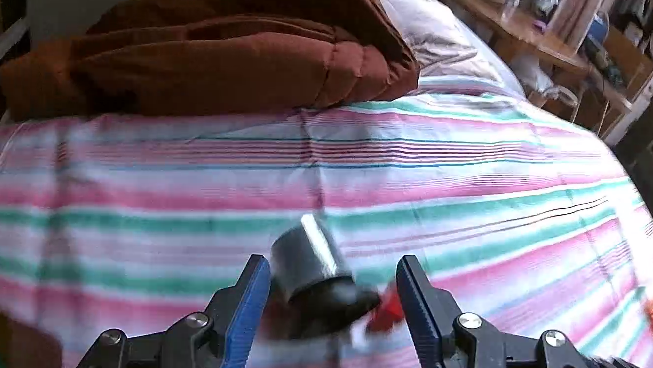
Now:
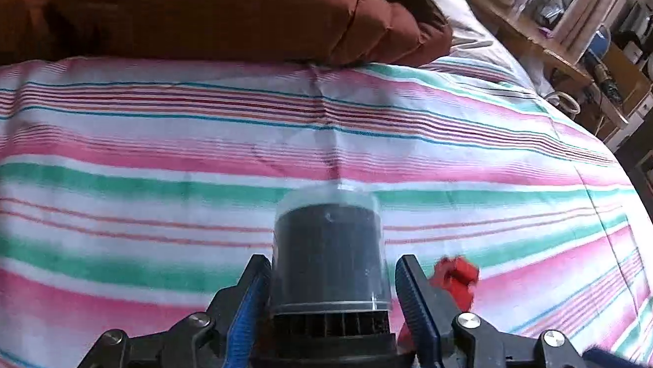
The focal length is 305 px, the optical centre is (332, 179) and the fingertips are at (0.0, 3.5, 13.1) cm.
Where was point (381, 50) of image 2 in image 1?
[358, 92]
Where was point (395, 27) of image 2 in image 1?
[365, 74]
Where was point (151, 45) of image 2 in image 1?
[169, 105]
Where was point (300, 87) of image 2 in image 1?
[292, 132]
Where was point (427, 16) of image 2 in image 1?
[397, 55]
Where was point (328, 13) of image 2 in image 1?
[308, 70]
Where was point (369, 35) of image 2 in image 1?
[344, 84]
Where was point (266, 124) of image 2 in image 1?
[266, 168]
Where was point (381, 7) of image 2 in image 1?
[354, 55]
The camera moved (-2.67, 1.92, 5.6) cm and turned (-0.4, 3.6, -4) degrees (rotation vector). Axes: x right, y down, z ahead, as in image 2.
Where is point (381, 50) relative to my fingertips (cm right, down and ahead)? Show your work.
Match in image 1: (358, 92)
Lens distortion: too large to triangulate
Estimated depth: about 22.2 cm
Right of the camera: about 3.8 cm
Down from the camera: about -10.1 cm
From the fingertips = (right, down, depth) - fingertips = (3.8, -10.1, 22.2) - (0.0, 3.5, 13.1) = (3.8, -13.6, 9.1) cm
Would the fingertips close on that exact spot? no
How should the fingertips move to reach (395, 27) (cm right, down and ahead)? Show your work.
Match in image 1: (365, 74)
Lens distortion: too large to triangulate
Estimated depth: about 20.7 cm
Right of the camera: about 4.8 cm
Down from the camera: about -11.5 cm
From the fingertips = (right, down, depth) - fingertips = (4.8, -11.5, 20.7) - (0.0, 3.5, 13.1) = (4.8, -15.0, 7.6) cm
Would the fingertips close on that exact spot? no
